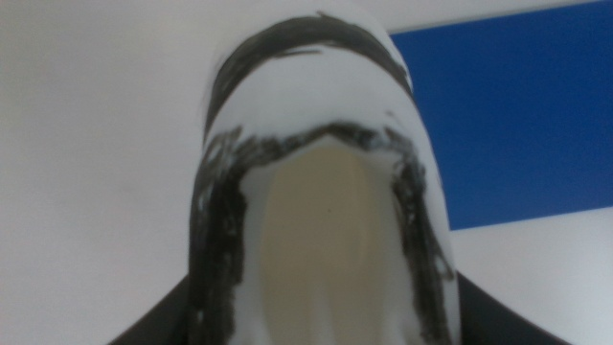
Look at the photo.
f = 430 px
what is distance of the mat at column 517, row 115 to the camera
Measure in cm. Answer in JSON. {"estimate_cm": 22.0}
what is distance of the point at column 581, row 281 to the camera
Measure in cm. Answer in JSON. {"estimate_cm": 24.8}
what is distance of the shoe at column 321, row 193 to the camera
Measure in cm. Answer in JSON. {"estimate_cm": 11.2}
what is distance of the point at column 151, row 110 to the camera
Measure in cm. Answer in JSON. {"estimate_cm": 20.9}
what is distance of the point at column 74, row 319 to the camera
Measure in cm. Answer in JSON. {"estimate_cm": 23.5}
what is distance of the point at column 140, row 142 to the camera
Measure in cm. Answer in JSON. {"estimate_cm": 21.3}
